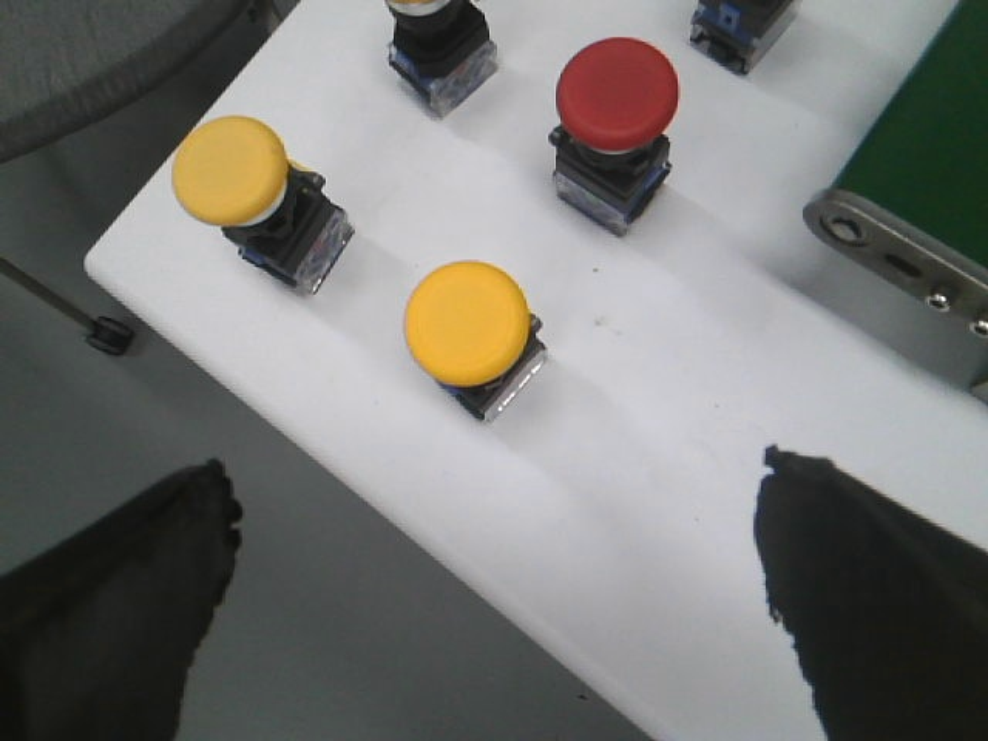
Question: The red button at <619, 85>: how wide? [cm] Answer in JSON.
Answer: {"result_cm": 3.7}

